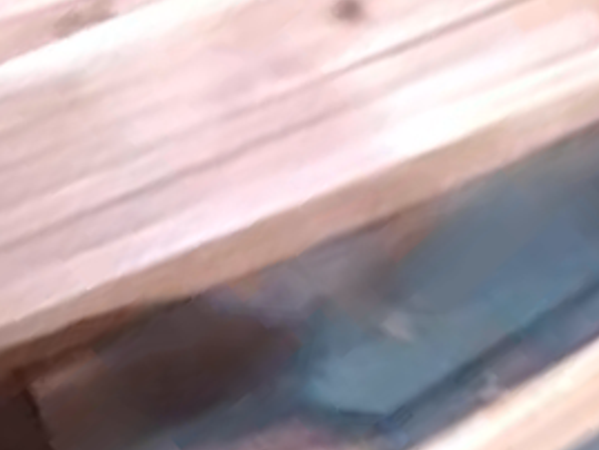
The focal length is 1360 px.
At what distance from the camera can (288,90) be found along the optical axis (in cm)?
65.2

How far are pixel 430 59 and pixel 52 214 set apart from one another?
0.629 feet

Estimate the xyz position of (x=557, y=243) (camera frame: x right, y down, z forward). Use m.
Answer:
(0.125, 0.009, 0.652)

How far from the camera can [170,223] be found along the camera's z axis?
2.088 feet

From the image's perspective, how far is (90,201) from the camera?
646 mm

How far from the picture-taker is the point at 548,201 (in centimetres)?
66.1

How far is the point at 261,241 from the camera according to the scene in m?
0.646

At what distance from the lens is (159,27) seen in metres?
0.678

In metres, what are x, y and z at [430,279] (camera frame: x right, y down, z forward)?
(0.064, 0.026, 0.655)

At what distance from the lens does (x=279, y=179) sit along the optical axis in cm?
63.8

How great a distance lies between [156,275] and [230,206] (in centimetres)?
4.6

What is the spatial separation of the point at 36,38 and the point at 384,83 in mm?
174

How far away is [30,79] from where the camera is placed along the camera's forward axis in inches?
26.67

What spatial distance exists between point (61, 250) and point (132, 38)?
11.3cm

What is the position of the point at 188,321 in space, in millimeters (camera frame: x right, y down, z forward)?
(-56, 49, 694)

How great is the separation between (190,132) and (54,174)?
66 mm

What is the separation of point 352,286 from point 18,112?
0.591ft

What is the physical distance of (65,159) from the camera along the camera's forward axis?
25.82 inches
